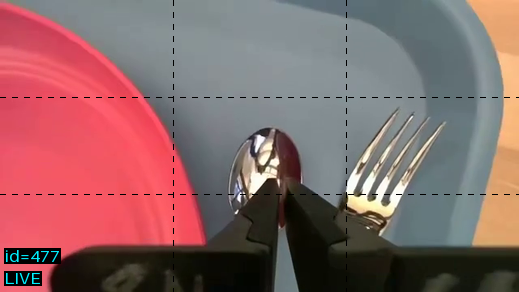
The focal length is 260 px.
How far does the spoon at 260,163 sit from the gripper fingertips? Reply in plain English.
Approximately 1.7 cm.

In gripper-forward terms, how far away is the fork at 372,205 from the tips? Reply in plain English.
Estimated 0.7 cm.

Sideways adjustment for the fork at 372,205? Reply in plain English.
It's 4.1 cm right.

